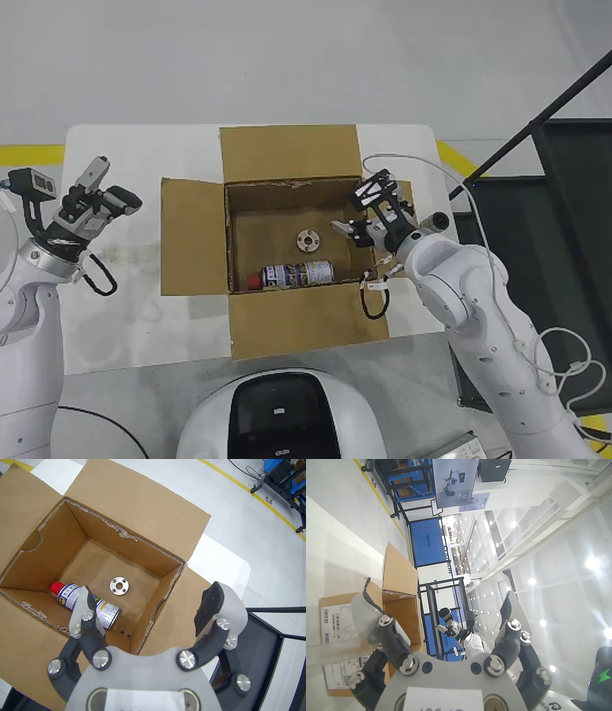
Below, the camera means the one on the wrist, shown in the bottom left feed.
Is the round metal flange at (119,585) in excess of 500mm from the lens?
no
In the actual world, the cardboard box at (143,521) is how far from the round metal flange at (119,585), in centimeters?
20.7cm
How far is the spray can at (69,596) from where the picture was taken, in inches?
11.3in
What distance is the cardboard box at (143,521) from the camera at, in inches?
9.4in
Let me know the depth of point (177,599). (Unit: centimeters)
23.2cm
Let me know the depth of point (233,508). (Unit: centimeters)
136.2cm
